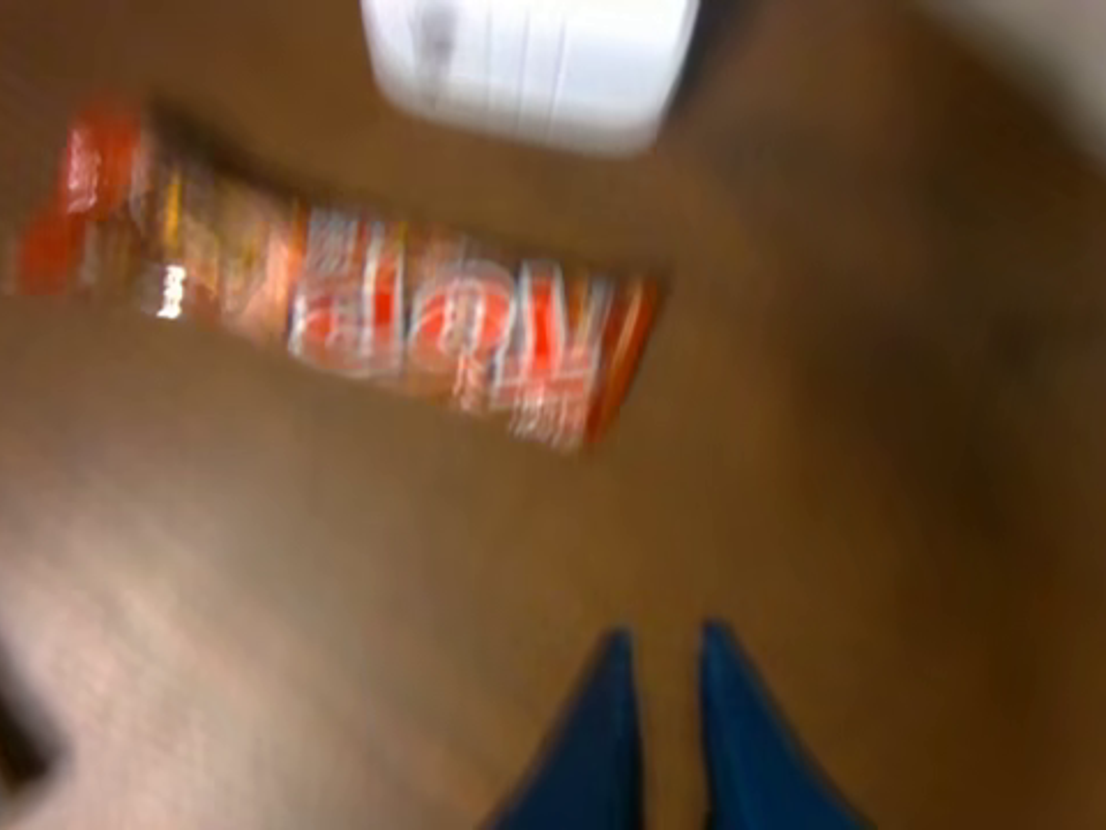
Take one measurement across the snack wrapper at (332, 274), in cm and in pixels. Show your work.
Physical span ≈ 18.6 cm
Endpoints: (53, 194), (637, 363)
Apparent span = sqrt((637 - 53)^2 + (363 - 194)^2) = 608 px
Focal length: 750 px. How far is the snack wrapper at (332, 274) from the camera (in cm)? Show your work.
Distance = focal length * physical span / apparent span = 750 * 18.6 / 608 = 22.9 cm
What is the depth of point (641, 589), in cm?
25.9
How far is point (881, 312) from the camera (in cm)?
27.4
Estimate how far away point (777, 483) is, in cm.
26.8
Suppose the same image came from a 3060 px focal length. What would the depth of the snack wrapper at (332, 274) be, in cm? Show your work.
Distance = focal length * physical span / apparent span = 3060 * 18.6 / 608 = 93.6 cm
